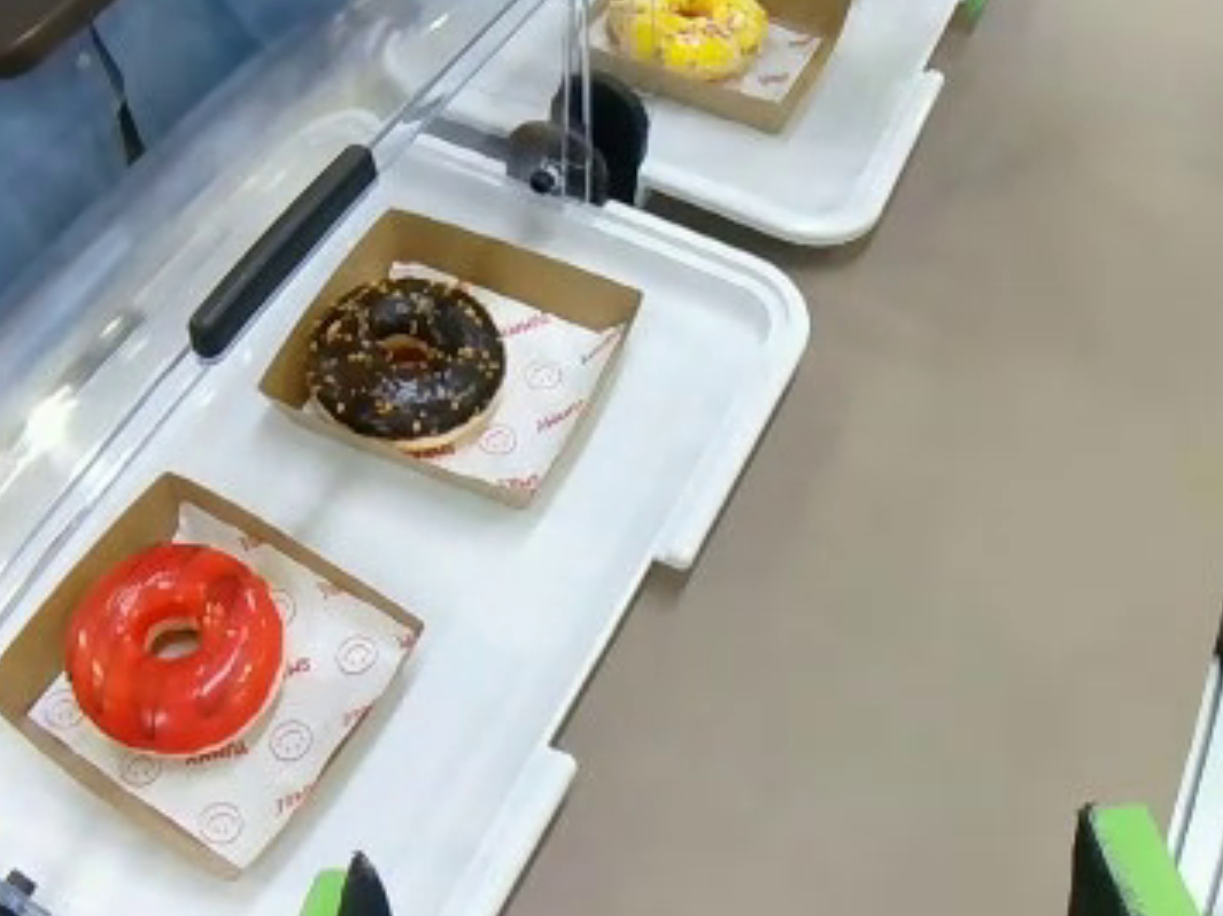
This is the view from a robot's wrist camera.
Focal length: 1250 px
Query: If I exchange the positions of the chocolate donut at (404, 356) and the yellow donut at (697, 22), which way does the chocolate donut at (404, 356) travel in this photo, left or right?
Result: Right
Query: From the viewpoint of someone looking back toward the camera, is the red donut at (177, 649) on their right or left?
Result: Right
Query: Would a person facing the camera need to reach to their left to get the red donut at (177, 649)?
Result: No
Query: In image terms, which way, right or left, should the gripper shift to go from the chocolate donut at (404, 356) over to the yellow donut at (697, 22)?
Result: Right
Query: Cropping slivers off the image's lower edge, which object is lost sooner, the yellow donut at (697, 22) or the chocolate donut at (404, 356)?
Result: The chocolate donut
Query: If a robot cleared objects in order of distance from the camera, farthest first, would the yellow donut at (697, 22) be cleared before the red donut at (177, 649)?
Result: Yes
